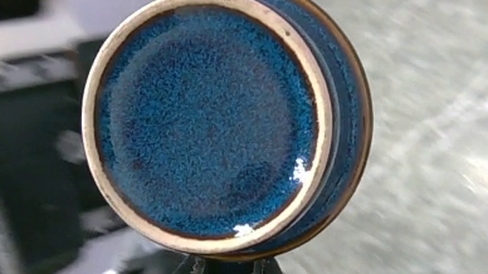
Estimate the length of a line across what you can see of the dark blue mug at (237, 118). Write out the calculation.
Actual size ≈ 6.0 cm
Edges: (83, 118), (371, 118)
Size in pixels = 371 − 83 = 288 px
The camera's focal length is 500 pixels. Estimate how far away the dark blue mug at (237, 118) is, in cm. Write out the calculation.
Distance from the camera = focal length × actual size / size in pixels = 500 × 6.0 / 288 = 10.4 cm
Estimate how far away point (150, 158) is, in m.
0.103
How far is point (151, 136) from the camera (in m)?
0.102
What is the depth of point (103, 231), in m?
0.251
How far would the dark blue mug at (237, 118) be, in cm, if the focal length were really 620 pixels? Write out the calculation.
Distance from the camera = focal length × actual size / size in pixels = 620 × 6.0 / 288 = 12.9 cm
